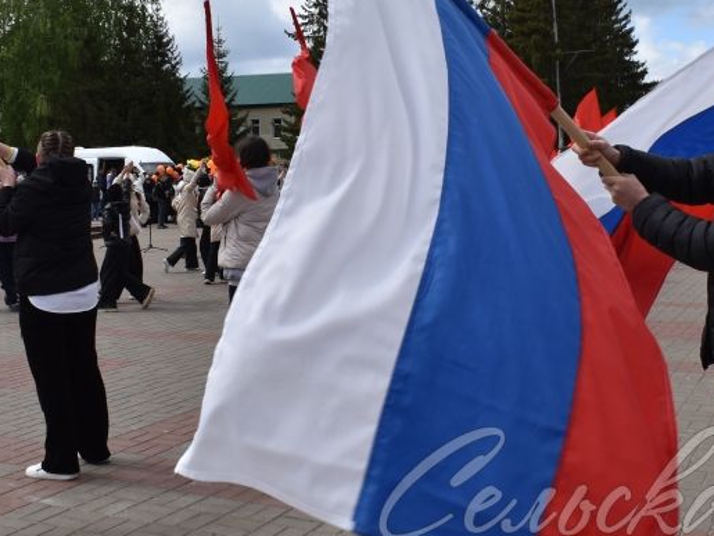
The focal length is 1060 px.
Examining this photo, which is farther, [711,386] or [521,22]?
[521,22]

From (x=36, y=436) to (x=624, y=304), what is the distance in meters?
5.18

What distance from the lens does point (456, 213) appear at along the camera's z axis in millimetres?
2887

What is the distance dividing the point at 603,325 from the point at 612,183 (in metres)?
0.57

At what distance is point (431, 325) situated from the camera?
9.07 feet

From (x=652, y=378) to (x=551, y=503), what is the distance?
0.58 m

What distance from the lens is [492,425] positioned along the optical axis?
2.76 meters

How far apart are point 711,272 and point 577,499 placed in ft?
3.13

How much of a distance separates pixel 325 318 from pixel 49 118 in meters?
50.9

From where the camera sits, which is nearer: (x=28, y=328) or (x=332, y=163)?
(x=332, y=163)

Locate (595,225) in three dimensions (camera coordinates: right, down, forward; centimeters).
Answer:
(75, -13, 331)

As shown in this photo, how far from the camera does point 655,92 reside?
489 centimetres

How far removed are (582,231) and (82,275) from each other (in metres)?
3.76

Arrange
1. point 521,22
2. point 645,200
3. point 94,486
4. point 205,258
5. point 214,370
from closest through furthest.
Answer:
1. point 214,370
2. point 645,200
3. point 94,486
4. point 205,258
5. point 521,22

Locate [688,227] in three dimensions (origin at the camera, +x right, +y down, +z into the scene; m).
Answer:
(1.00, -0.12, 3.16)

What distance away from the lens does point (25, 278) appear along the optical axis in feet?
19.9

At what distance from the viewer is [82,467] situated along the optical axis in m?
6.49

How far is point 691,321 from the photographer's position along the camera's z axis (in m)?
11.8

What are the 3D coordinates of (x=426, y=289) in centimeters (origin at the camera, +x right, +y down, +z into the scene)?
(18, 6, 280)

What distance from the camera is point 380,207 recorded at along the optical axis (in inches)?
113

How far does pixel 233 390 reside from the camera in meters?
2.74

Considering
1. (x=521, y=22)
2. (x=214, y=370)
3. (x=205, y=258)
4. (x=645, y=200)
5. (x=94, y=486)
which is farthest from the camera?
(x=521, y=22)
